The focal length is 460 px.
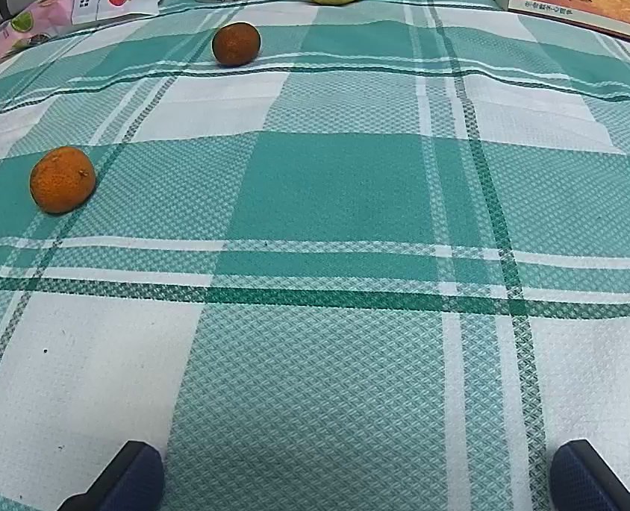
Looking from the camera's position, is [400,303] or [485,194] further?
[485,194]

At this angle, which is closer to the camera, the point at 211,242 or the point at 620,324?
the point at 620,324

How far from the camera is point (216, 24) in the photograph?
357 mm

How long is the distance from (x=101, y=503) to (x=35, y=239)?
14.4 centimetres

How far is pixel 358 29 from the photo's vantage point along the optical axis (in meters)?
0.319

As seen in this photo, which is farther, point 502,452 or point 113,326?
point 113,326

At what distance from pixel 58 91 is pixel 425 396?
1.105 feet

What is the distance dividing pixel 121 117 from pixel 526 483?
26.5cm

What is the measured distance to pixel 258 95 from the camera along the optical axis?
246 millimetres

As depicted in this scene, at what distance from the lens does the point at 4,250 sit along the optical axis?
0.176m

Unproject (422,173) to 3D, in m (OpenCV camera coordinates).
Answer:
(0.044, -0.035, 0.185)

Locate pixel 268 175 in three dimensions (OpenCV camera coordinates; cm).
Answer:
(-2.0, -3.3, 19.0)

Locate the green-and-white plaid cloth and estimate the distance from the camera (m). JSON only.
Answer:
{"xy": [347, 218], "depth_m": 0.168}

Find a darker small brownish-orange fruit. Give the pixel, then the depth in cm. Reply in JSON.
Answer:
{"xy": [235, 45], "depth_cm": 27.0}

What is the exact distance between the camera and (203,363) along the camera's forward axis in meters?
0.130

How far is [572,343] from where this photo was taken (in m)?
0.124

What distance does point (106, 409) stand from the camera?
12.0 centimetres

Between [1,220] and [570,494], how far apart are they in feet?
0.833

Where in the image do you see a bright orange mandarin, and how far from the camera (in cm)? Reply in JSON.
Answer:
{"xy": [62, 179], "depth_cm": 18.0}

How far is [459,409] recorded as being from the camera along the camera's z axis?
0.113 meters
